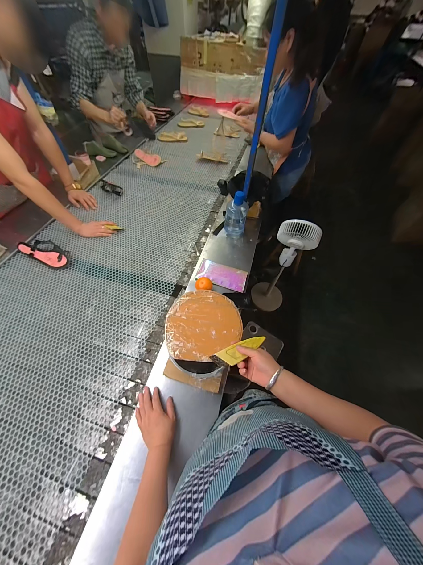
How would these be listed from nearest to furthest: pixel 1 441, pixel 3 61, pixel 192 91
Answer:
pixel 1 441
pixel 3 61
pixel 192 91

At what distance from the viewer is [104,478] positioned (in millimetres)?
487

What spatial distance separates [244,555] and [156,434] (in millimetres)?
411

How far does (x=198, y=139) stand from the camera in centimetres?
158.0

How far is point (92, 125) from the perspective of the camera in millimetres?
1382

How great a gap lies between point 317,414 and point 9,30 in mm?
1494

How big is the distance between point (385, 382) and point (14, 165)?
94.36 inches

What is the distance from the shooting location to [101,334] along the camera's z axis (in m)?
0.690

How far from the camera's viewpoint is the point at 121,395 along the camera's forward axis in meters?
0.590

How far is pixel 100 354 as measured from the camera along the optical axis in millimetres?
652

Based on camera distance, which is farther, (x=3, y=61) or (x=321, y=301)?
(x=321, y=301)

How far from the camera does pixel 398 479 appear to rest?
0.172 m

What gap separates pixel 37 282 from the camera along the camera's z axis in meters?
0.801

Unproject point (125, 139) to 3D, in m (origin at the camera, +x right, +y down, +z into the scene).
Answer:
(-0.698, -1.163, 1.533)

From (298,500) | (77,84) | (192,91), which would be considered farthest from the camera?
(192,91)

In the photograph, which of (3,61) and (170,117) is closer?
(3,61)

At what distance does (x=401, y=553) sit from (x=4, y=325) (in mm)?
1063

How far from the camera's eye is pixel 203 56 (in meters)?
1.722

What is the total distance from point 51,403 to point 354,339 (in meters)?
1.938

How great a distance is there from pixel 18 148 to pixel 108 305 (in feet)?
2.668

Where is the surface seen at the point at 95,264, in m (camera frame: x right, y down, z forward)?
(-0.533, -0.083, 0.862)

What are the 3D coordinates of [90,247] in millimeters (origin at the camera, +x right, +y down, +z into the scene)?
(-590, -171, 919)

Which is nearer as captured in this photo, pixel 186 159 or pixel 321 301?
pixel 186 159
